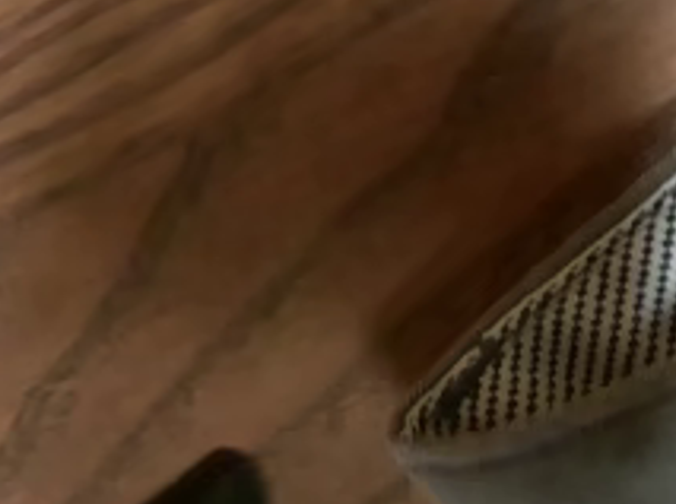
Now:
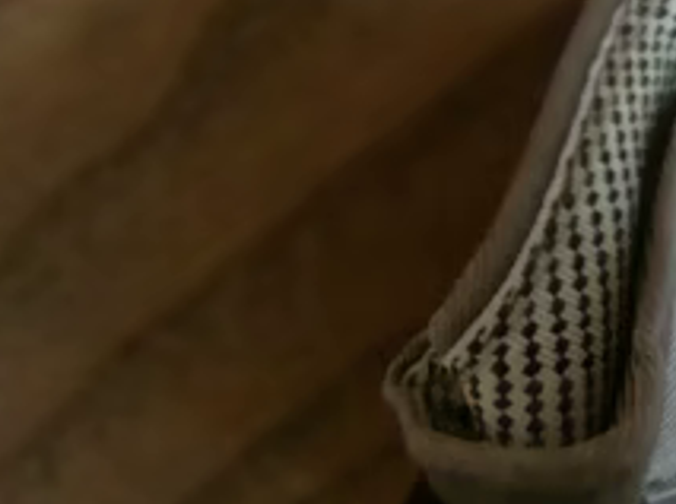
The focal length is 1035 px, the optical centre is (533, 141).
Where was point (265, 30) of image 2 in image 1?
[504, 83]
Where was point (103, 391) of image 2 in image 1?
[376, 362]
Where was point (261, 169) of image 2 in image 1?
[500, 190]
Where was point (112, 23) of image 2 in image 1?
[388, 81]
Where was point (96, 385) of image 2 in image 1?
[371, 357]
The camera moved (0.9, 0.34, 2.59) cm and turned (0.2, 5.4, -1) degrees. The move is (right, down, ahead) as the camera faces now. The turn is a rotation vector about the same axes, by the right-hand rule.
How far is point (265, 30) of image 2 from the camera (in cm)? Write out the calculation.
Same point in image 1: (504, 83)
Lens distortion: small
With the camera's turn undone = (504, 83) rotated by (-0.2, -5.4, 1) degrees = (407, 85)
Disparity in x = 407 - 265 = 142 px
Pixels from centre = 407 - 533 = -126 px
Depth = (focal length × move right - pixels from centre × move ahead) / disparity = (1035 × 0.9 - (-126) × 2.59) / 142 = (931.5 - (-326.34)) / 142 = 1257.84 / 142 = 8.9 cm
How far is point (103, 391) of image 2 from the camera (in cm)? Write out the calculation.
Same point in image 1: (376, 362)
Lens distortion: small
With the camera's turn undone = (376, 362) rotated by (-0.2, -5.4, 1) degrees = (270, 366)
Disparity in x = 270 - 103 = 167 px
Pixels from centre = 270 - 533 = -263 px
Depth = (focal length × move right - pixels from centre × move ahead) / disparity = (1035 × 0.9 - (-263) × 2.59) / 167 = (931.5 - (-681.17)) / 167 = 1612.67 / 167 = 9.7 cm
